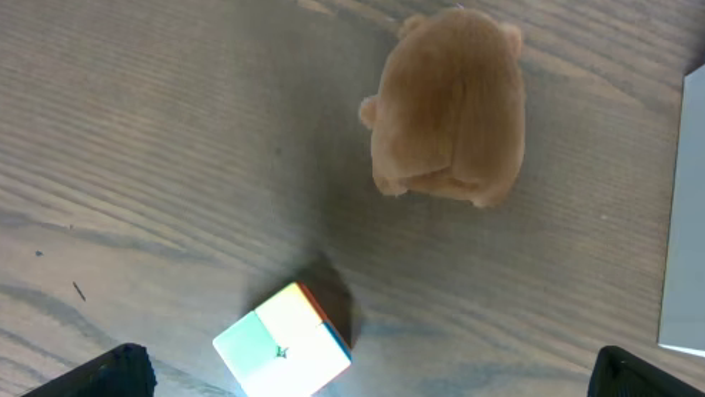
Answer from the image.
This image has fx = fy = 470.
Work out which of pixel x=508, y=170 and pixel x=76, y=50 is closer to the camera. Pixel x=508, y=170
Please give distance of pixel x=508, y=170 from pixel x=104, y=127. Roughly 9.9 inches
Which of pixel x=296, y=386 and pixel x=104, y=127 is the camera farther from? Pixel x=104, y=127
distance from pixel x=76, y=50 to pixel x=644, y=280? Roughly 15.7 inches
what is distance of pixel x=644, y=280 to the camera Roughly 11.2 inches
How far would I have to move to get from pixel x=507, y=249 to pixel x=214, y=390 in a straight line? Roughly 7.7 inches
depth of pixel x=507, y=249 Roughly 11.3 inches
